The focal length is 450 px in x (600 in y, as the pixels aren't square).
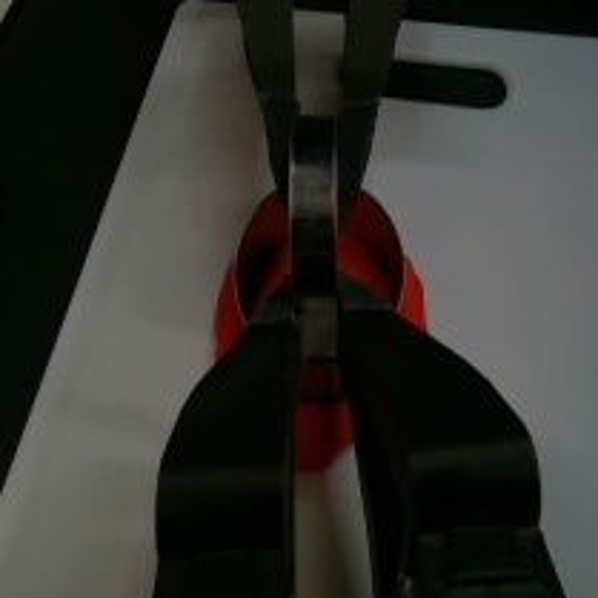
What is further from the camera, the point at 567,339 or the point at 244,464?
the point at 567,339

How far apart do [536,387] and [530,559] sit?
11.6cm

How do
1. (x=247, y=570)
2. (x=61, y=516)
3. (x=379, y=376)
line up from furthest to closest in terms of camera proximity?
(x=61, y=516), (x=379, y=376), (x=247, y=570)

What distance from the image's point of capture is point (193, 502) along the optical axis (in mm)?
71

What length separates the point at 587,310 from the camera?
0.180 m

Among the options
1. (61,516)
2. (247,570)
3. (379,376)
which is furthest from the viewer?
(61,516)

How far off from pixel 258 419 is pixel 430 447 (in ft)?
0.100

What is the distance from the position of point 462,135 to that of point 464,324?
0.075 metres

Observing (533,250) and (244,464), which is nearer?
(244,464)

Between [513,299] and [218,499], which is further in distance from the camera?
[513,299]

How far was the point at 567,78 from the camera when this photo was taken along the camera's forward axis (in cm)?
21.9

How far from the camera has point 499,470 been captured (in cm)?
7.2

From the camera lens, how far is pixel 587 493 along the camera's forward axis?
6.23 inches

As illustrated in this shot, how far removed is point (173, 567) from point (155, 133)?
0.187m

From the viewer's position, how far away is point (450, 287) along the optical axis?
18.7cm

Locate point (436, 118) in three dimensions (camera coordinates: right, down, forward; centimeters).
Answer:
(6.8, -6.7, 21.8)

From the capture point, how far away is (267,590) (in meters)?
0.068

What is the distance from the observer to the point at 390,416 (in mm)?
85

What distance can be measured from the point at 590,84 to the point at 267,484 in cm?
23.1

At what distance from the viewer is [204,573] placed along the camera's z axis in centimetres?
7.0

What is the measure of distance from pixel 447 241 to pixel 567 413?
0.068 metres

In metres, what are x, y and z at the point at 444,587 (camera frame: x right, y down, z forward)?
(0.022, 0.032, 0.068)

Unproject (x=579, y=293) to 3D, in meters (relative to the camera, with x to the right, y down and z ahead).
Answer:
(0.115, -0.002, 0.183)
